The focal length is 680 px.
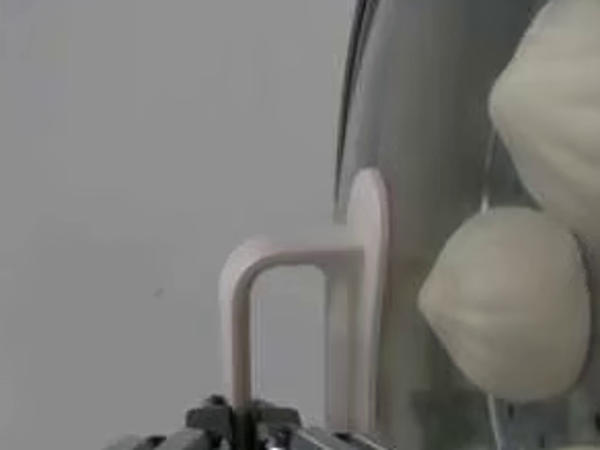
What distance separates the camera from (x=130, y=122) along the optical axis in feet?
1.658

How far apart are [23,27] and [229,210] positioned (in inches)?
8.03

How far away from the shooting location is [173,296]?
1.787 feet

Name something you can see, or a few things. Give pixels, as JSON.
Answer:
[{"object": "clear glass cover", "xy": [570, 181]}]

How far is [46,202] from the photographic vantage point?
1.670 ft

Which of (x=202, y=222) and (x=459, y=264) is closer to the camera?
(x=459, y=264)

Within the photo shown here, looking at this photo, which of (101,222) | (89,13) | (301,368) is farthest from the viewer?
(301,368)

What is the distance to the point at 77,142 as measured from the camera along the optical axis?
0.502m

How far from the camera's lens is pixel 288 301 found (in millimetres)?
558

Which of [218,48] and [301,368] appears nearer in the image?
[218,48]

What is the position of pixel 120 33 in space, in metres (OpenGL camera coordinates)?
(-0.133, 0.140, -0.488)

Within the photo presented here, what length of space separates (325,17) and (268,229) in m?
0.163

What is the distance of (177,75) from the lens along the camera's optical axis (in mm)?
502

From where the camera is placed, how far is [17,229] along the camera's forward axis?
0.509 meters

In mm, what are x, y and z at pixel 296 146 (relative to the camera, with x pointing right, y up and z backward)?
(-5, 60, -528)

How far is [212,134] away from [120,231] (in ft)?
0.348

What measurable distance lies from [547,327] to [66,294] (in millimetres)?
385

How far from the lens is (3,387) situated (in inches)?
21.21
